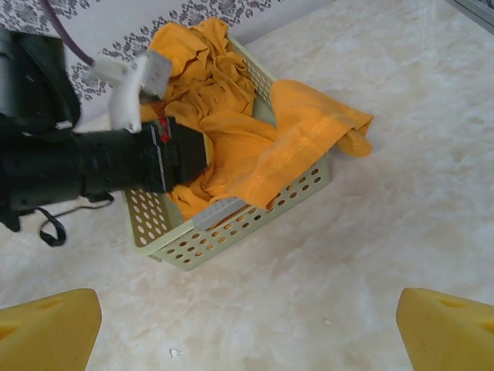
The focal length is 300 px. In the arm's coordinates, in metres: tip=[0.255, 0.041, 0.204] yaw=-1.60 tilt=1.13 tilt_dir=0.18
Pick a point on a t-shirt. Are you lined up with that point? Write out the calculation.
T-shirt: at (231, 131)
Where the gripper would land, going straight down: (345, 367)
Error right in the picture ≈ -0.079 m
Error up in the picture ≈ 0.248 m
Picture right, in the arm's axes = (cos(yaw), sin(yaw)) = (cos(-1.60), sin(-1.60)) = (-0.029, -1.000)
Picture up, in the arm's axes = (-sin(yaw), cos(yaw)) = (1.000, -0.029)
Move = error right × picture right + error up × picture up = -0.079 × (-0.029, -1.000) + 0.248 × (1.000, -0.029) = (0.250, 0.072) m
Goal = tip + move = (0.255, 0.041) + (0.250, 0.072) = (0.505, 0.113) m
Distance to move = √(0.250² + 0.072²) = 0.260 m
Lined up (within 0.02 m)? 0.260 ≥ 0.02, so no
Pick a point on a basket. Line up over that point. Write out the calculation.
Basket: at (231, 232)
Where the gripper would land, going straight down: (345, 367)
Error right in the picture ≈ -0.089 m
Error up in the picture ≈ 0.125 m
Picture right, in the arm's axes = (cos(yaw), sin(yaw)) = (cos(-1.60), sin(-1.60)) = (-0.029, -1.000)
Picture up, in the arm's axes = (-sin(yaw), cos(yaw)) = (1.000, -0.029)
Move = error right × picture right + error up × picture up = -0.089 × (-0.029, -1.000) + 0.125 × (1.000, -0.029) = (0.128, 0.085) m
Goal = tip + move = (0.255, 0.041) + (0.128, 0.085) = (0.383, 0.126) m
Distance to move = √(0.128² + 0.085²) = 0.154 m
Already lined up (within 0.02 m)? 0.154 ≥ 0.02, so no
